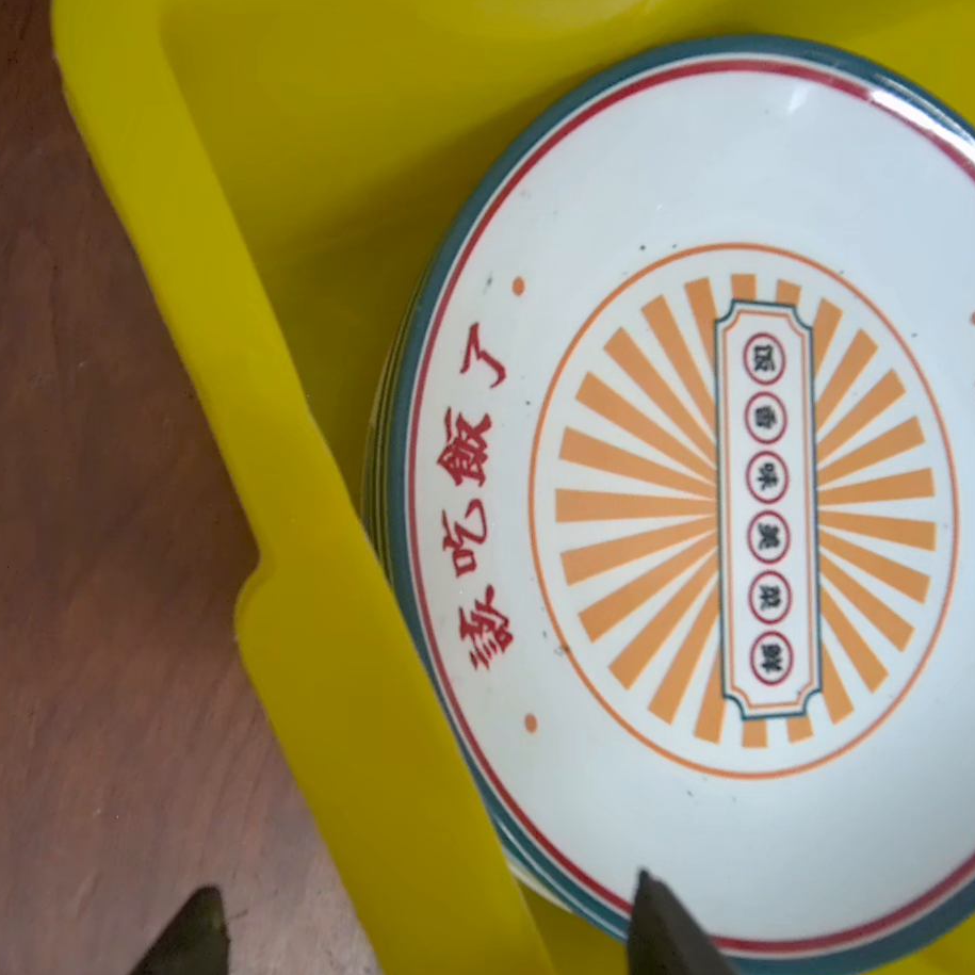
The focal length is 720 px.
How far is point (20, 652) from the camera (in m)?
0.167
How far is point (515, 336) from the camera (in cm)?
16.1
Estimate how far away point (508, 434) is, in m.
0.162
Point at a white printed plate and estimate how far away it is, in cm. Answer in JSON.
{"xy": [752, 506], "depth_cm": 18.0}
